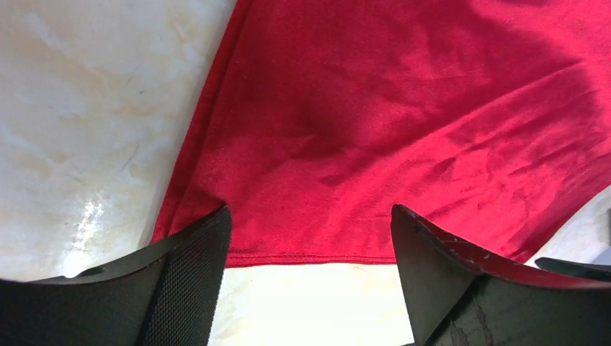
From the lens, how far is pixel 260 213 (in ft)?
0.530

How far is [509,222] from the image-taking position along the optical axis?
31.8 centimetres

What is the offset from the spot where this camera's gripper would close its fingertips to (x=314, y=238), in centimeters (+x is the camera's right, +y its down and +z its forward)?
(0.2, 2.2, 4.5)

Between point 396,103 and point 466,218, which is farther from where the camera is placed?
point 466,218

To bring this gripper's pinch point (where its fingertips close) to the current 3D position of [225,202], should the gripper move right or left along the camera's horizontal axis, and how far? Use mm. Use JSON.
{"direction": "left", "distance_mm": 40}

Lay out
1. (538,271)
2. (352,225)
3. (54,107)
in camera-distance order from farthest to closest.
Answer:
(352,225), (54,107), (538,271)

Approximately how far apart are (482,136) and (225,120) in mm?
169

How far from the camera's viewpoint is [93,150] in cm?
10.8

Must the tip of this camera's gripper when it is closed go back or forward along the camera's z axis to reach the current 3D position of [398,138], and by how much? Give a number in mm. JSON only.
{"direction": "forward", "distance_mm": 22}

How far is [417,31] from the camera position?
0.135m

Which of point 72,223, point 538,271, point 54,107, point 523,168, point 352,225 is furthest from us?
point 523,168

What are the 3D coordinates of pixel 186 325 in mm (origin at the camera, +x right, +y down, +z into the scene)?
(-39, 48, 96)

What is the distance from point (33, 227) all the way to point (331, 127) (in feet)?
0.412

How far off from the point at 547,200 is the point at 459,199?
0.515ft

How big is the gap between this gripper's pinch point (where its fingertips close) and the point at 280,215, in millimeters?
26

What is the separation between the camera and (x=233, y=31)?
0.341ft

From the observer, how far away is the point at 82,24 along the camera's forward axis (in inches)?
3.42

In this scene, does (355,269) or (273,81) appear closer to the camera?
(273,81)

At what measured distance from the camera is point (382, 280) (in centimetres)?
27.9

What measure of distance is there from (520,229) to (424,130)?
255 millimetres

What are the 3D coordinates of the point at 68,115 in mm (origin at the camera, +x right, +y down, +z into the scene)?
(-78, -18, 99)

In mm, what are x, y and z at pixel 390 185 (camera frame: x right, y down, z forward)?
(50, 8, 195)

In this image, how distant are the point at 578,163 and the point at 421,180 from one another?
0.208m

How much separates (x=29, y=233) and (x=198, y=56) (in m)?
0.093

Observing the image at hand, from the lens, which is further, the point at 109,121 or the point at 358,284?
the point at 358,284

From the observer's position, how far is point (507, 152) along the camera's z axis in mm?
231

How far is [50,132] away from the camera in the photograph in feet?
0.326
